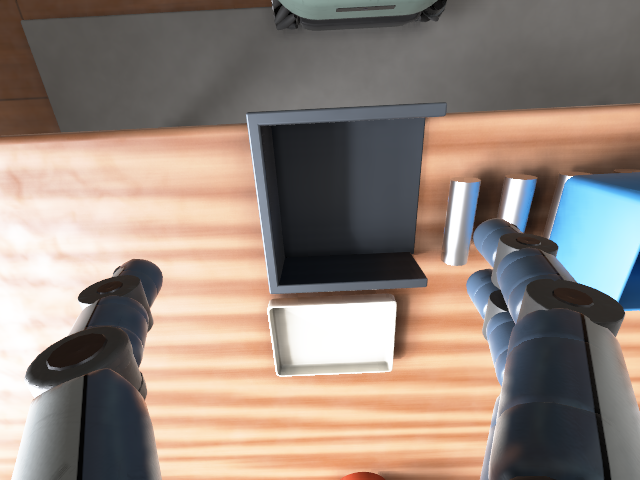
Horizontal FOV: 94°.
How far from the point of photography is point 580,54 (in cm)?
94.1

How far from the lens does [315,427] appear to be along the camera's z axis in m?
0.453

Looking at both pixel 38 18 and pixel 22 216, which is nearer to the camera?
pixel 22 216

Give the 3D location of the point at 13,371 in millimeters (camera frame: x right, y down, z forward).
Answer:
(-412, 177, 402)

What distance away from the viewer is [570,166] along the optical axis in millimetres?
302

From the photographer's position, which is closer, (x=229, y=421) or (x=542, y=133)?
(x=542, y=133)

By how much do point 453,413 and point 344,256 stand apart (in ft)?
1.034

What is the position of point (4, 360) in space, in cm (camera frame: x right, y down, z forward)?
(-41.6, 15.9, 39.5)

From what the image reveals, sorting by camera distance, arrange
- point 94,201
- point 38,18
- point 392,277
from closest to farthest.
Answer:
point 392,277
point 94,201
point 38,18

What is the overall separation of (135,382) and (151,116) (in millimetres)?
1145

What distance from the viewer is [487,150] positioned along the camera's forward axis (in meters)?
0.295

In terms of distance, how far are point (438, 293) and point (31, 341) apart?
51.6cm

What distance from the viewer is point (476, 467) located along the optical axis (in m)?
0.496

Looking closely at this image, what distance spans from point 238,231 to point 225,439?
13.75 inches

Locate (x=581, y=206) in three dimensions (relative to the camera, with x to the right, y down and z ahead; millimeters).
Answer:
(220, -28, 252)

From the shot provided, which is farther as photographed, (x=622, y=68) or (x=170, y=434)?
(x=622, y=68)

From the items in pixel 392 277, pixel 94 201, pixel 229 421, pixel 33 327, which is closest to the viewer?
pixel 392 277

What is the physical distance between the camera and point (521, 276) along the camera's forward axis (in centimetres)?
8.2

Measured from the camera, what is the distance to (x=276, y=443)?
1.531 feet

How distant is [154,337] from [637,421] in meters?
0.437

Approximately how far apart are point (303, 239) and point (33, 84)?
4.028 ft

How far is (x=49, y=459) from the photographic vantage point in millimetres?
49

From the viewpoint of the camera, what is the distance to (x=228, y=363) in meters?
0.401
